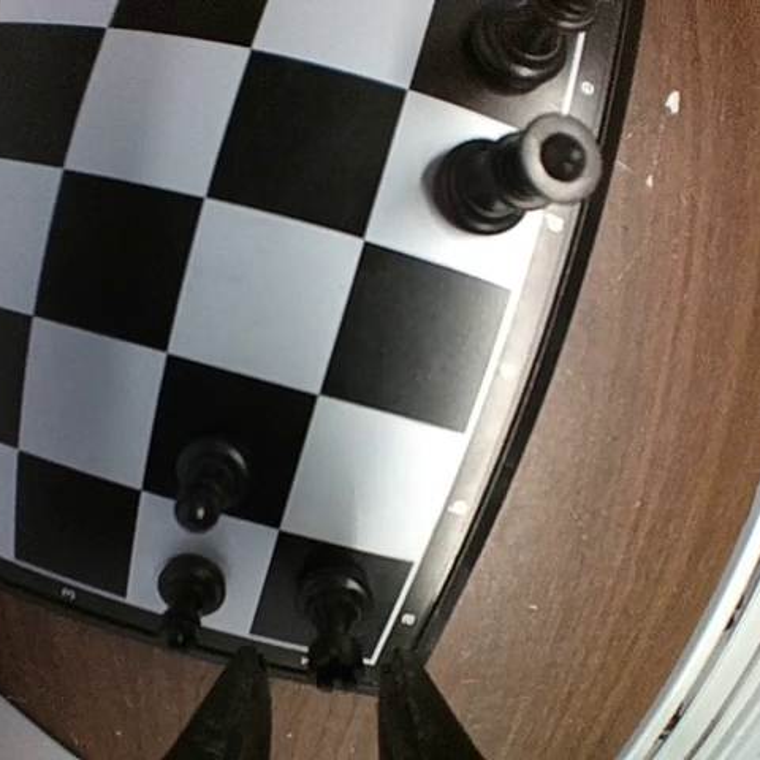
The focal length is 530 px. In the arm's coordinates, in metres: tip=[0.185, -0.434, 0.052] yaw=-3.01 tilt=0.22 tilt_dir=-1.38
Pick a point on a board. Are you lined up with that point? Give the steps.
Board: at (271, 317)
Going straight down, the gripper lands at: (323, 671)
Offset right in the image ≈ -0.011 m
Offset up in the image ≈ 0.065 m
Image right, in the arm's axes = (cos(yaw), sin(yaw)) = (cos(-3.01), sin(-3.01)) = (-0.991, -0.131)
Image up, in the arm's axes = (-sin(yaw), cos(yaw)) = (0.131, -0.991)
Move = offset right × image right + offset up × image up = -0.011 × (-0.991, -0.131) + 0.065 × (0.131, -0.991) = (0.019, -0.063) m
New position = tip + move = (0.185, -0.434) + (0.019, -0.063) = (0.204, -0.497) m
Length of the move = √(0.019² + (-0.063)²) = 0.066 m
Lined up (within 0.02 m)? 0.066 ≥ 0.02, so no
